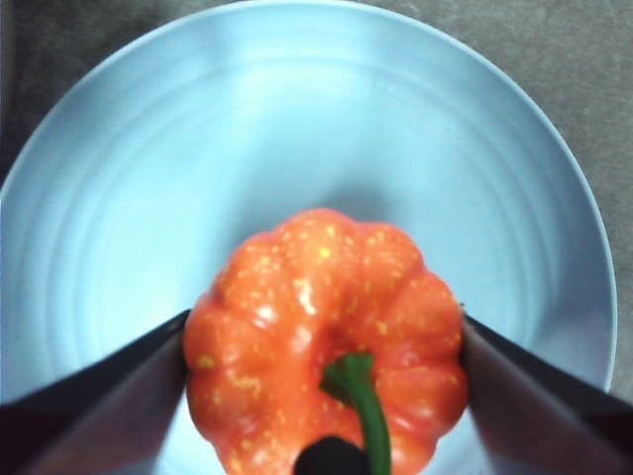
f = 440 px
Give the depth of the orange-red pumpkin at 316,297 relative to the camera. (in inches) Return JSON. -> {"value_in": 4.1}
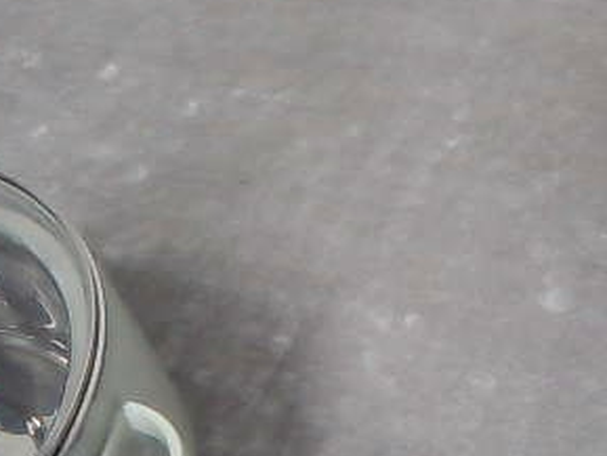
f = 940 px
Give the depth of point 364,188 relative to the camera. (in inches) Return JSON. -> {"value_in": 22.3}
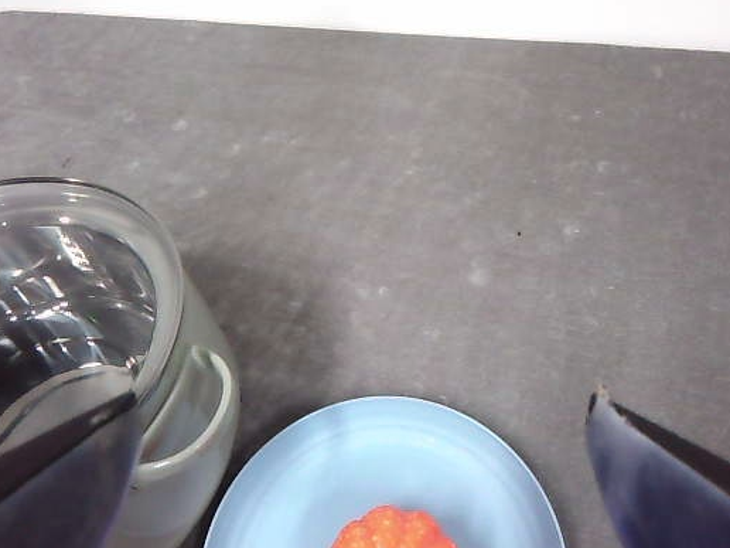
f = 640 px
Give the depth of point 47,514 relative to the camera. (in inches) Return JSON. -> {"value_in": 3.7}
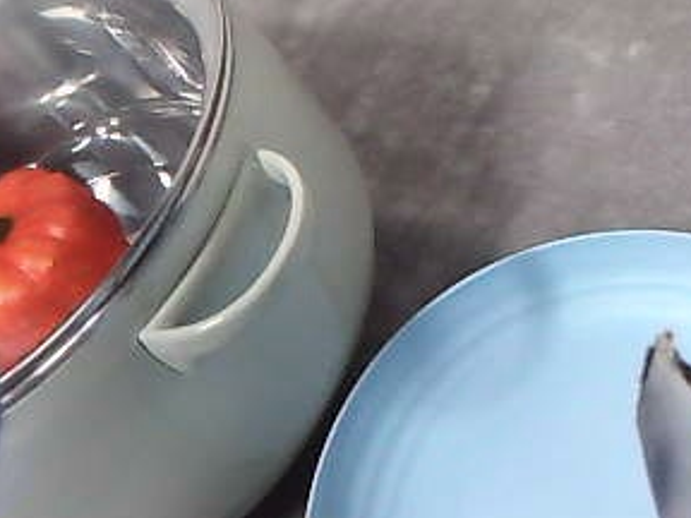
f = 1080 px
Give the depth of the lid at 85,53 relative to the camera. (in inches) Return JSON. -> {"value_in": 18.2}
